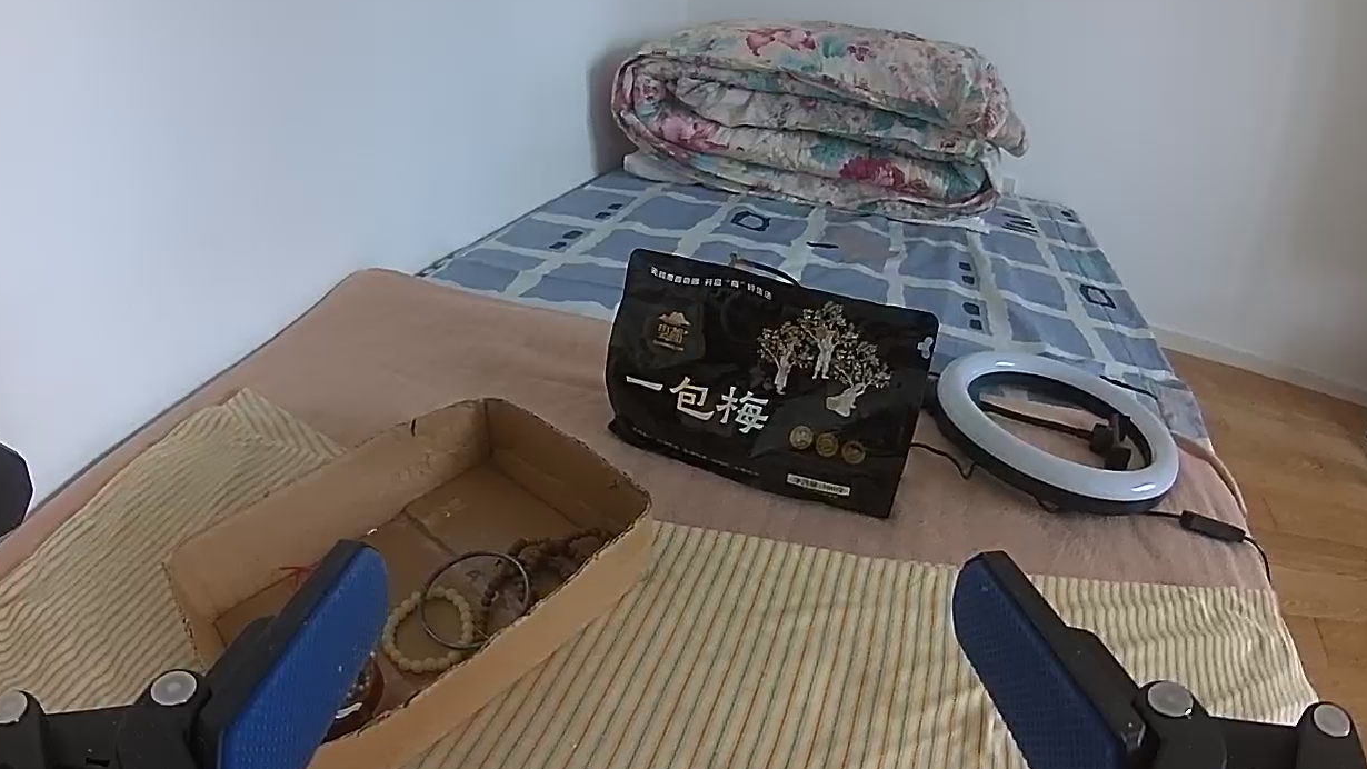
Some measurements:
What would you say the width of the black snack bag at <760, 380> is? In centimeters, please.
Probably around 15.1 cm.
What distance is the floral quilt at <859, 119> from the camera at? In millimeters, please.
Close to 1111 mm.
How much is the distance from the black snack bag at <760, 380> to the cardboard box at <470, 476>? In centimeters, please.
Somewhere around 22.2 cm.
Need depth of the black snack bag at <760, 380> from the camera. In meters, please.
0.491 m, roughly.
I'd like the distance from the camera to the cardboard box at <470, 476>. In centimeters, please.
Maybe 47.9 cm.
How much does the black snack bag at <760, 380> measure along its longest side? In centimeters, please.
Maybe 23.3 cm.
